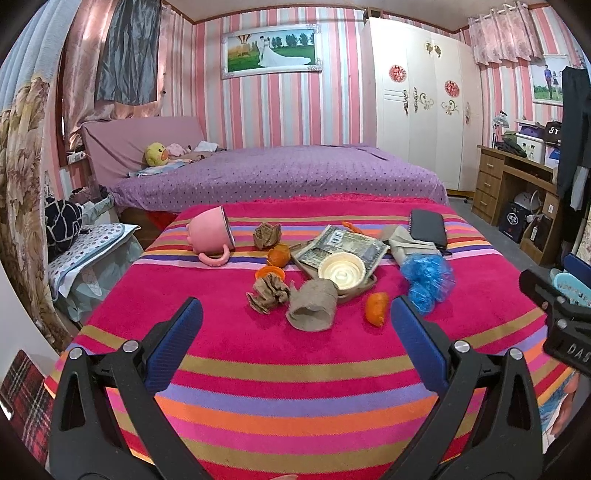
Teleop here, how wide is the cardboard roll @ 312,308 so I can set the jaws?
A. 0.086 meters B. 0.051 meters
B

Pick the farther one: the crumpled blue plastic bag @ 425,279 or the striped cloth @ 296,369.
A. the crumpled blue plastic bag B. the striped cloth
A

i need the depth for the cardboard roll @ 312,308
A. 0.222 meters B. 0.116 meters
A

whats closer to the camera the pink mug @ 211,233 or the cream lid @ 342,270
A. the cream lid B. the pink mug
A

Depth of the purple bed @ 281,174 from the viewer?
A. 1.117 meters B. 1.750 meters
A

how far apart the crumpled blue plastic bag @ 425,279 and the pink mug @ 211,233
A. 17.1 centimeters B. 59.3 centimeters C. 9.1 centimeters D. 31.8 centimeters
D

